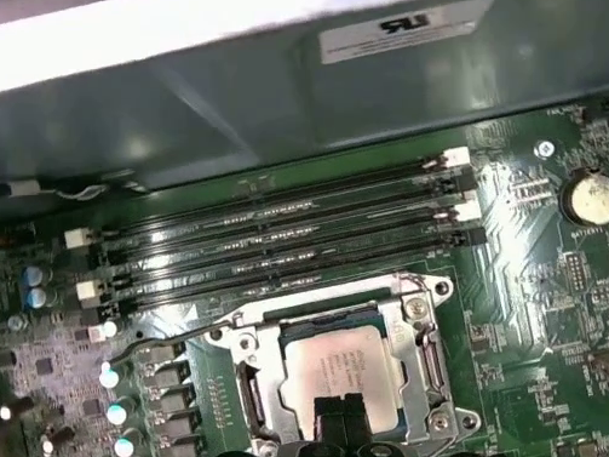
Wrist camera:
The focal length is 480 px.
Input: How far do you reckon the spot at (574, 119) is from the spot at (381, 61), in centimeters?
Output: Straight line: 13.1 centimeters.
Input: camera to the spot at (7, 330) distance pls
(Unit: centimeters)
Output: Roughly 20.3 centimeters from the viewpoint.
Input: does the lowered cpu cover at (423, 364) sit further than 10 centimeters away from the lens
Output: yep
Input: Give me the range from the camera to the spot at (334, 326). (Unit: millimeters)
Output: 193 millimeters from the camera.
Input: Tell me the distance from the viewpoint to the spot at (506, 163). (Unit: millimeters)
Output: About 193 millimeters.
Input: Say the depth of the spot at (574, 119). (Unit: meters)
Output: Somewhere near 0.192 meters.
